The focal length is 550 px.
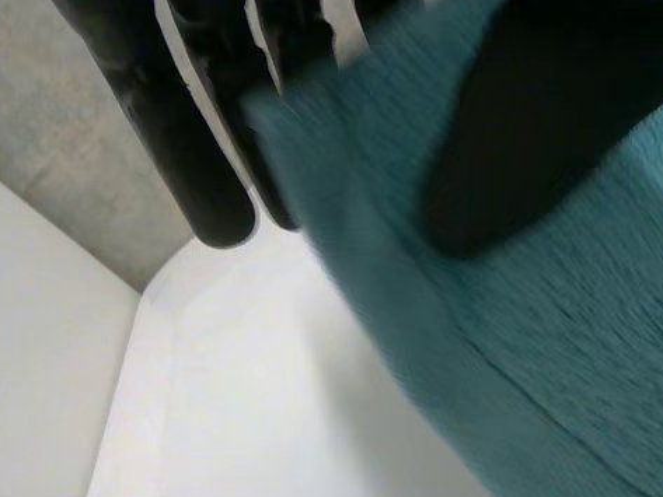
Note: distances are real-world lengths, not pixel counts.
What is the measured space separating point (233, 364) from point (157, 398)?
7.4 cm

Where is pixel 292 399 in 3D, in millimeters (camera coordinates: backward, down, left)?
(-250, 68, 17)

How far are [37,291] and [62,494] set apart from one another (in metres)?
0.175

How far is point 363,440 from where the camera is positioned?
0.201 meters

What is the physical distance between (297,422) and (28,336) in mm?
253

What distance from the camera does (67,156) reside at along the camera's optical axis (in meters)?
0.524

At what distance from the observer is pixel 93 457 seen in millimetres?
357

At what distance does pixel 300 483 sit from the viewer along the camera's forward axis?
0.677 ft

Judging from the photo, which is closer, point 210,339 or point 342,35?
point 210,339

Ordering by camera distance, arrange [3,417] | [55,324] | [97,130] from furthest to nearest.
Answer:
[97,130] > [55,324] > [3,417]

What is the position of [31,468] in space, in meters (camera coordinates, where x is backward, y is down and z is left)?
(-0.320, 0.123, 0.167)

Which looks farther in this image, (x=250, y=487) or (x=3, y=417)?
(x=3, y=417)

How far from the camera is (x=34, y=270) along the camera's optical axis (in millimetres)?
456

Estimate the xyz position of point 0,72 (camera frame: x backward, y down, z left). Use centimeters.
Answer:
(-48.7, -15.2, 28.2)

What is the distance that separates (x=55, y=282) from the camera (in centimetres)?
46.8

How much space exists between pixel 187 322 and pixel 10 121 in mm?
260

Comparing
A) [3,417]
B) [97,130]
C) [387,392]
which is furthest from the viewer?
[97,130]

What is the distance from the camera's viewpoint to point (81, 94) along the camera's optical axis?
0.507 m

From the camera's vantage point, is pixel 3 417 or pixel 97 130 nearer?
pixel 3 417

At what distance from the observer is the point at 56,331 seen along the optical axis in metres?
0.425

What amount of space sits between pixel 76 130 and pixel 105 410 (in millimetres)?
263

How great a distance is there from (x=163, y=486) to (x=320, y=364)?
10.2 centimetres

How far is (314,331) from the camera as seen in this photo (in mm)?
278
